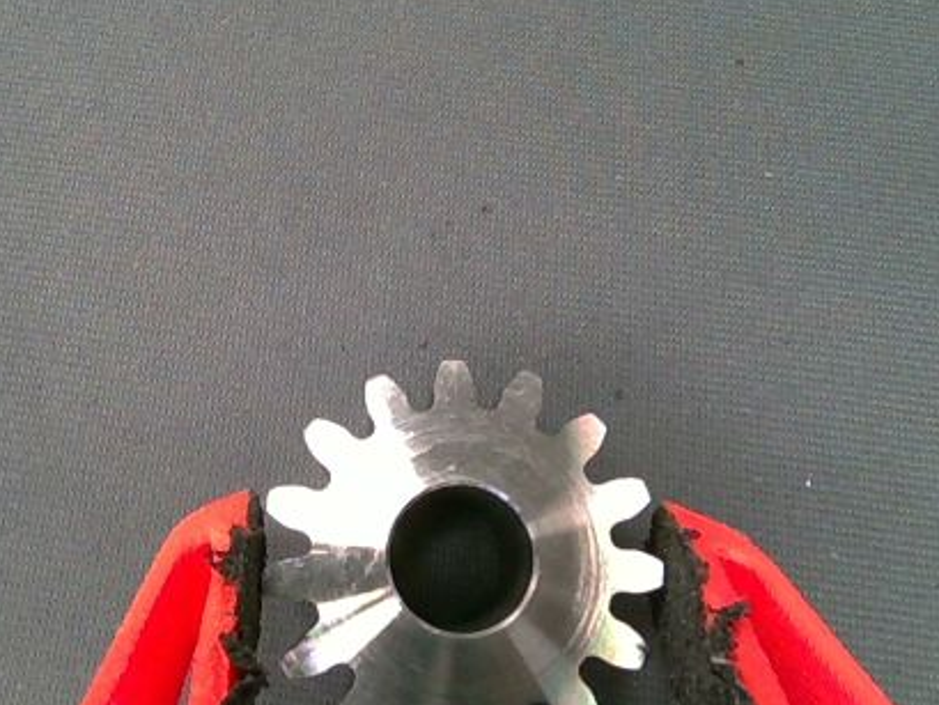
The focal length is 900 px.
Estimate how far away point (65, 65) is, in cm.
13.4
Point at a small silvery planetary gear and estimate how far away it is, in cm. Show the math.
Pixel: (467, 469)
Edge pixels: (269, 572), (657, 562)
Size in the image = sqrt((657 - 269)^2 + (572 - 562)^2) = 388 px
True size: about 4.0 cm
Distance from the camera = focal length * true size / size in the image = 900 * 4.0 / 388 = 9.3 cm
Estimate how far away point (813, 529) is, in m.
0.117
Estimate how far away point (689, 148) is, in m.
0.130
